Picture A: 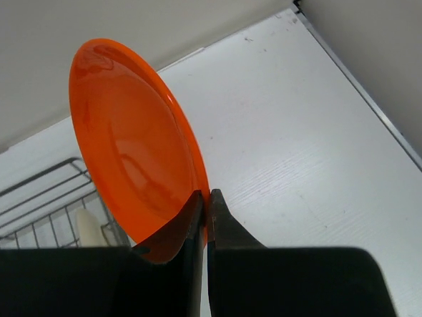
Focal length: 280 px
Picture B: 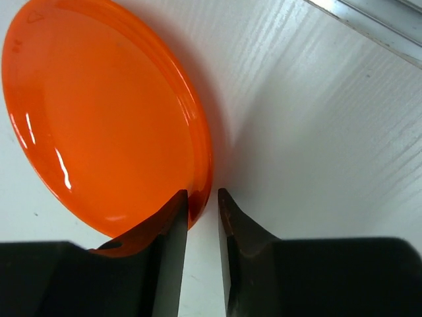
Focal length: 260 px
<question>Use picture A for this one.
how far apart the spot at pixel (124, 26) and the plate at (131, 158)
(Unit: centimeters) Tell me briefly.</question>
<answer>They're about 31.7 centimeters apart.</answer>
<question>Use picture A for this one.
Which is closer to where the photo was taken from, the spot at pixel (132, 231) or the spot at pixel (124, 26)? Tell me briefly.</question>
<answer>The spot at pixel (132, 231) sits closer.</answer>
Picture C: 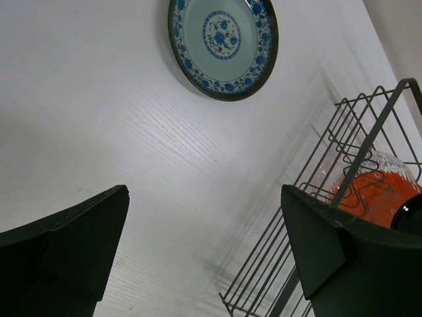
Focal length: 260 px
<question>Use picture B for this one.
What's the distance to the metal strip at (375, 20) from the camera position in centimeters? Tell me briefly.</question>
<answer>9.4 centimeters or so.</answer>
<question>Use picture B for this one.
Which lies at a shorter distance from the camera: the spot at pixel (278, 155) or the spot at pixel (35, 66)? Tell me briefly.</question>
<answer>Pretty sure it's the spot at pixel (278, 155).</answer>
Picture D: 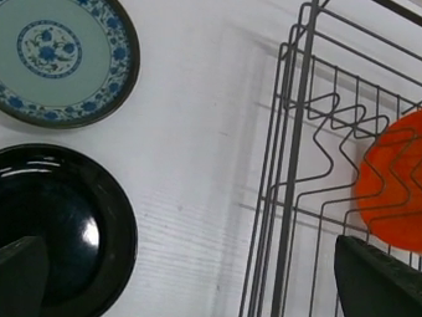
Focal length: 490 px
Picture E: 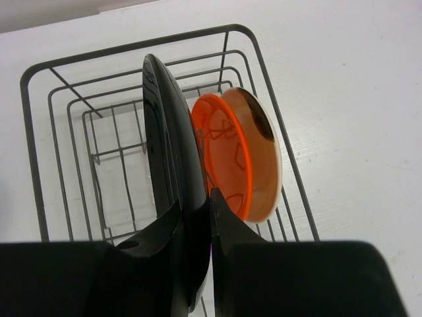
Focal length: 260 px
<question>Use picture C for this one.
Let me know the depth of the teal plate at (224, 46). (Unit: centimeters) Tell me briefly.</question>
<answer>It's roughly 30.7 centimeters from the lens.</answer>
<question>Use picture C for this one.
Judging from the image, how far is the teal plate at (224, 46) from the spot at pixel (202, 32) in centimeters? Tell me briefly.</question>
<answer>Roughly 3.2 centimeters in a straight line.</answer>
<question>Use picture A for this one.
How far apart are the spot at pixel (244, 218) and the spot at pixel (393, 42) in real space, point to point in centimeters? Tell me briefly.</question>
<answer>Roughly 36.1 centimeters in a straight line.</answer>
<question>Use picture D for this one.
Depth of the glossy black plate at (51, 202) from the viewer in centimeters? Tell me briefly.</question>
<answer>Roughly 38.7 centimeters.</answer>
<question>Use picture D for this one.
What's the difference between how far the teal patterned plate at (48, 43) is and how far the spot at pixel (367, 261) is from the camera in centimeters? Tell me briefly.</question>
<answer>By about 30.3 centimeters.</answer>
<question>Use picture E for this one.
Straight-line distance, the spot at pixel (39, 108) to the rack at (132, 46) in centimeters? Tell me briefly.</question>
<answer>About 19.8 centimeters, straight-line.</answer>
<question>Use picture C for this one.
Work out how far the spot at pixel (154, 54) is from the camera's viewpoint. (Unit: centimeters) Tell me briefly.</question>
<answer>I'd estimate 27.0 centimeters.</answer>
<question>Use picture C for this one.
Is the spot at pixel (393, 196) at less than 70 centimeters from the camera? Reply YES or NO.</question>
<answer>YES</answer>
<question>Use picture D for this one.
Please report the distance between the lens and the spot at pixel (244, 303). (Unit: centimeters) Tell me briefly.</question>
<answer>43.7 centimeters, roughly.</answer>
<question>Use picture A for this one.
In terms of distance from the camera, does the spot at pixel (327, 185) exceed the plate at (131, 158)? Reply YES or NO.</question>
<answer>YES</answer>
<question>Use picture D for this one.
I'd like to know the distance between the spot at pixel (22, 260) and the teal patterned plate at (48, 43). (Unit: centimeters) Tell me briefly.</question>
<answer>32.8 centimeters or so.</answer>
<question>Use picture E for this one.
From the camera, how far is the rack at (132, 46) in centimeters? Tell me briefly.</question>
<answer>Depth: 27.2 centimeters.</answer>
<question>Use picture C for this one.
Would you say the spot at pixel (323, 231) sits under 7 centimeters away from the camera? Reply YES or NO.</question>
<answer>NO</answer>
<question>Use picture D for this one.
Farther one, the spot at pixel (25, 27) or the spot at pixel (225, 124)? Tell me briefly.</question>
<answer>The spot at pixel (225, 124) is deeper.</answer>
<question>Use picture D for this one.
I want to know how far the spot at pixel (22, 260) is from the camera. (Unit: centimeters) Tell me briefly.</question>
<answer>It's about 13.2 centimeters away.</answer>
